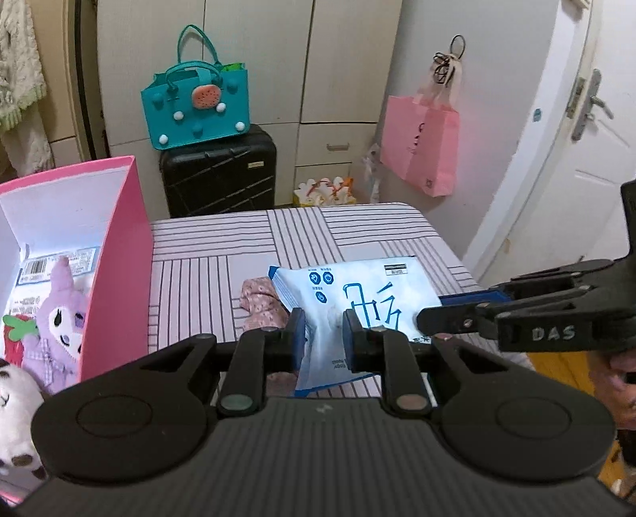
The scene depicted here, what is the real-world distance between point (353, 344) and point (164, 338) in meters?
0.198

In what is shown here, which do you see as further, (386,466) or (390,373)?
(390,373)

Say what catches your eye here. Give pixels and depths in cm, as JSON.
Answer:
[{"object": "striped bed", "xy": [222, 247], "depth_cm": 32.4}, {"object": "wipes packet", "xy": [358, 299], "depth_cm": 18.2}, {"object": "pink box", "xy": [118, 259], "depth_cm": 18.2}, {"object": "pink cloth", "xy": [262, 303], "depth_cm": 25.2}]

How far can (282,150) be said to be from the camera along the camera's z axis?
1.090 m

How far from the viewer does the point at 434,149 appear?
0.773 metres

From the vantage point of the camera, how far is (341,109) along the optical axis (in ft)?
3.440

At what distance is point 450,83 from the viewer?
0.706 m

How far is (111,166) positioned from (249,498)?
30.3cm

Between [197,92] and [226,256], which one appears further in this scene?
[197,92]

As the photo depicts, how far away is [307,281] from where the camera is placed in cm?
17.3

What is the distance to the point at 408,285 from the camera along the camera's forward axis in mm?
203

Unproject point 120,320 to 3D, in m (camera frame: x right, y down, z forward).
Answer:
(-0.134, 0.044, 0.169)

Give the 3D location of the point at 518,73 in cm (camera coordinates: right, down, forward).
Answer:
(48.7, -44.3, 50.2)

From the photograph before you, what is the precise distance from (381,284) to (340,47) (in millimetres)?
1006

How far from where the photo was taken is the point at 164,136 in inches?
28.07

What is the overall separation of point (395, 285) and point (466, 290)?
0.181m

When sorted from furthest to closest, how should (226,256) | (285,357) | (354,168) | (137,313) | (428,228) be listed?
(354,168) > (428,228) > (226,256) > (137,313) > (285,357)

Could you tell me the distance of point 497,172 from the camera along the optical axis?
652 mm
